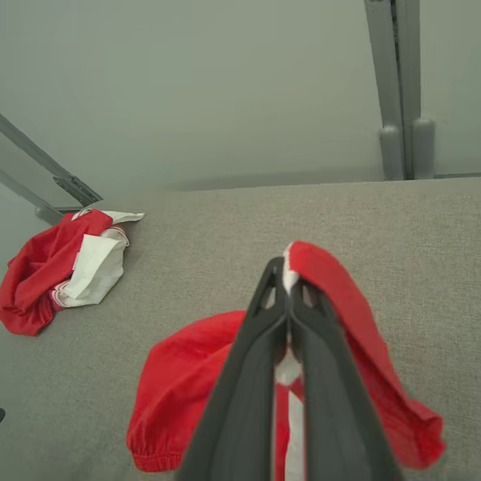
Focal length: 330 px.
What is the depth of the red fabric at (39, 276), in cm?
44.9
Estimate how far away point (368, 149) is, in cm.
62.9
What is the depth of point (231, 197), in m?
0.458
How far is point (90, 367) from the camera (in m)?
0.372
